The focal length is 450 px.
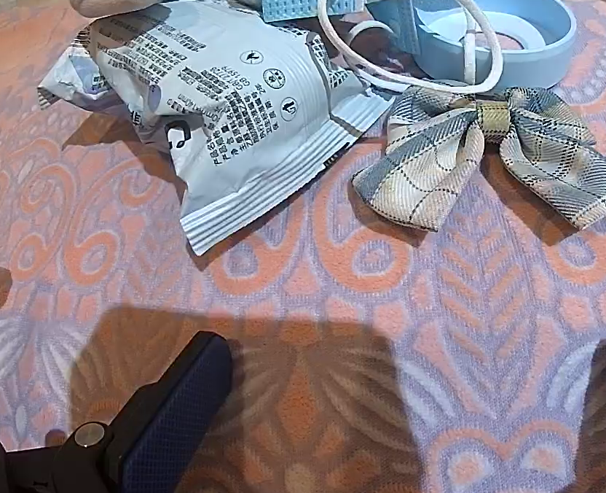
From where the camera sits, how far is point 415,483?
0.300 feet

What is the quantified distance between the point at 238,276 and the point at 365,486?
0.067 m

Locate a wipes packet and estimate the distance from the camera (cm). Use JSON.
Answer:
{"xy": [217, 98], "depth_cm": 11.0}

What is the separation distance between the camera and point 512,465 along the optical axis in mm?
87

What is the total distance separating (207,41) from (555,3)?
0.461ft

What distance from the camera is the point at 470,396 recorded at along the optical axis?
0.322 ft

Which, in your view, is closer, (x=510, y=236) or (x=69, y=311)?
(x=510, y=236)

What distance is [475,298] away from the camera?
0.110 meters

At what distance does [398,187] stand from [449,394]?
0.183 ft

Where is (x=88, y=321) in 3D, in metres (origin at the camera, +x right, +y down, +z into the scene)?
(-0.071, 0.025, 0.134)

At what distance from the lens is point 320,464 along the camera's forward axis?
99mm

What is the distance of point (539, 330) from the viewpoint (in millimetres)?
101

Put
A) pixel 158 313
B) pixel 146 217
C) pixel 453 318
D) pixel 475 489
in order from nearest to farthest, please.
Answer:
1. pixel 475 489
2. pixel 453 318
3. pixel 158 313
4. pixel 146 217

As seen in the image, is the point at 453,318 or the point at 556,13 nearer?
the point at 453,318

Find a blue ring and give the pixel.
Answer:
(500, 35)

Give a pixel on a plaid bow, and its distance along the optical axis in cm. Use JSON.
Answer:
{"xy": [493, 119], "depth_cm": 12.1}

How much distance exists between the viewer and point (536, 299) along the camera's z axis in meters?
0.105

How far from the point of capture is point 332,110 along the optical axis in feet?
0.440

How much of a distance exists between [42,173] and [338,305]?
0.502 feet

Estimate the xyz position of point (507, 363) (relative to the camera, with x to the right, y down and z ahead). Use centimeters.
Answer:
(4.9, 3.0, 10.0)
